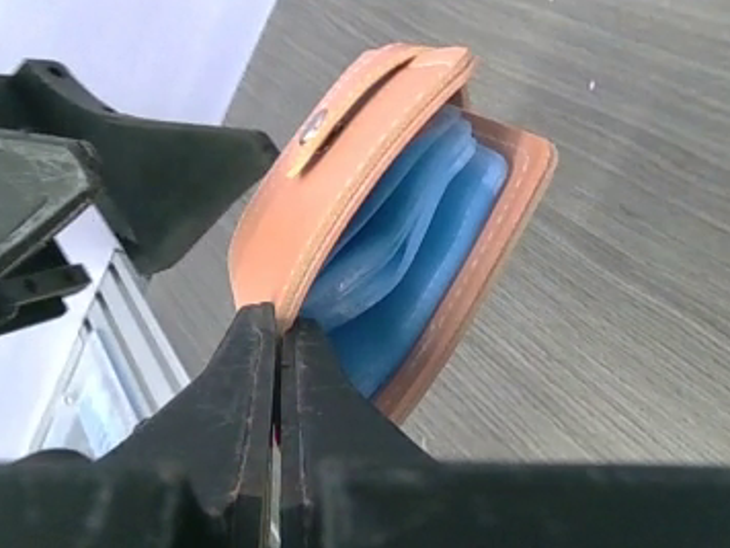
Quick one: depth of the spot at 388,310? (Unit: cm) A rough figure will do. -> About 14 centimetres
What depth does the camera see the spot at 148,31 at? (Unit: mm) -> About 590 millimetres
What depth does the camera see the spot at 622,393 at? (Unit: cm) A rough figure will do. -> About 32 centimetres
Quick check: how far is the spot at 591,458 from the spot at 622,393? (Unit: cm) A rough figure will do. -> About 3 centimetres
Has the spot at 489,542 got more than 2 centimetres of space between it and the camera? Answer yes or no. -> Yes
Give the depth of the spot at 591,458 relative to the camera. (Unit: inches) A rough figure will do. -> About 13 inches
